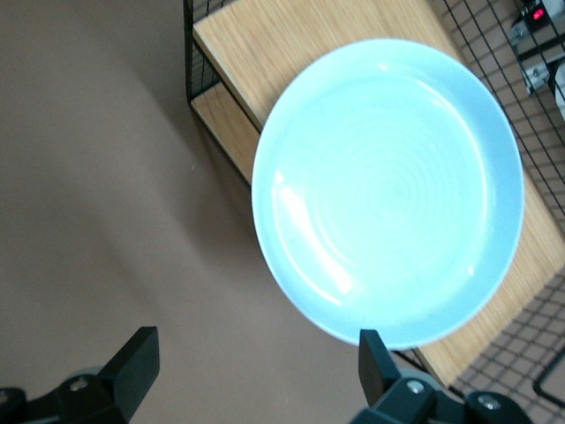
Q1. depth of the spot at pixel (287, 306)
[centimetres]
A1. Seen from the camera, the spot at pixel (287, 306) lies at a depth of 37.3 cm.

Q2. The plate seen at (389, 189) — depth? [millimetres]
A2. In this image, the depth of the plate seen at (389, 189) is roughly 221 mm.

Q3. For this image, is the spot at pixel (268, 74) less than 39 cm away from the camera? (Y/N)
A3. Y

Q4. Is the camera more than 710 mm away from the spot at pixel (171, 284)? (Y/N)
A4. N

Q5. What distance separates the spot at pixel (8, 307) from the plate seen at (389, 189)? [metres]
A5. distance from the spot at pixel (8, 307) to the plate seen at (389, 189) is roughly 0.342 m

